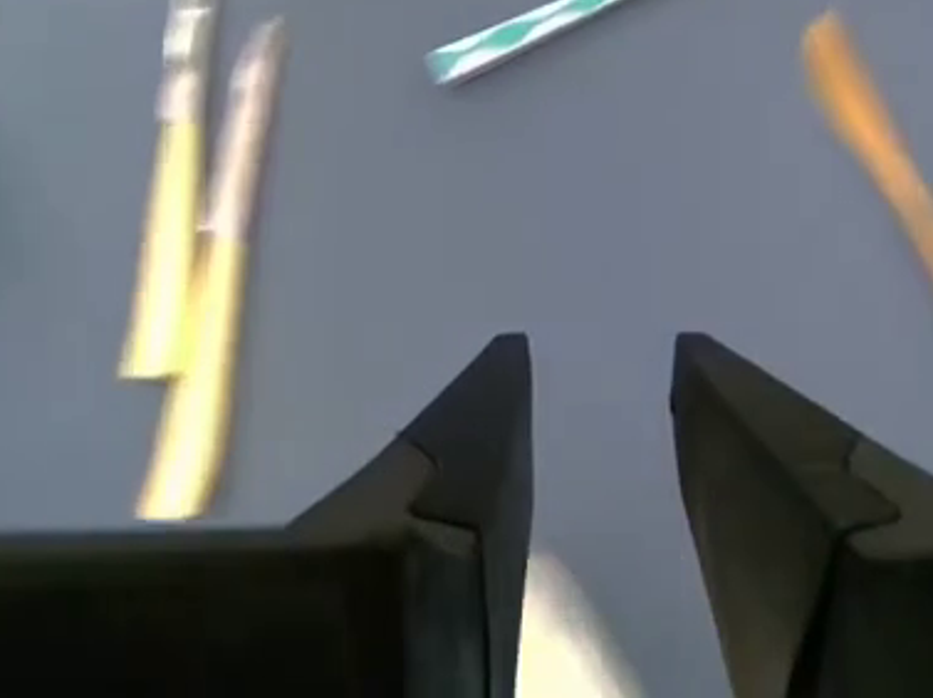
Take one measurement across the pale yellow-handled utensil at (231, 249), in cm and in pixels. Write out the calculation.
Physical size ≈ 21.4 cm
Edge pixels: (172, 517), (282, 24)
Apparent size = sqrt((282 - 172)^2 + (517 - 24)^2) = 505 px
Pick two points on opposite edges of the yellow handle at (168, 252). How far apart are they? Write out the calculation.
Physical size ≈ 11.2 cm
Edge pixels: (148, 376), (191, 122)
Apparent size = sqrt((191 - 148)^2 + (376 - 122)^2) = 258 px
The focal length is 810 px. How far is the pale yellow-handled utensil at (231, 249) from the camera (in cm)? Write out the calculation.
Distance = focal length * physical size / apparent size = 810 * 21.4 / 505 = 34.3 cm
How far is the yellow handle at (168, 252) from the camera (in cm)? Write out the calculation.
Distance = focal length * physical size / apparent size = 810 * 11.2 / 258 = 35.2 cm
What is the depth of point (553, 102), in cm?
32.8
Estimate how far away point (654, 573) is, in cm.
28.0
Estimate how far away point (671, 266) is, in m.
0.303
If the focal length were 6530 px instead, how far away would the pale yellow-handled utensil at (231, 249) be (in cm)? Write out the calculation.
Distance = focal length * physical size / apparent size = 6530 * 21.4 / 505 = 276.7 cm
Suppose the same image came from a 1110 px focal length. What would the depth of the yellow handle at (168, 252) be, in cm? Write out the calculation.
Distance = focal length * physical size / apparent size = 1110 * 11.2 / 258 = 48.2 cm
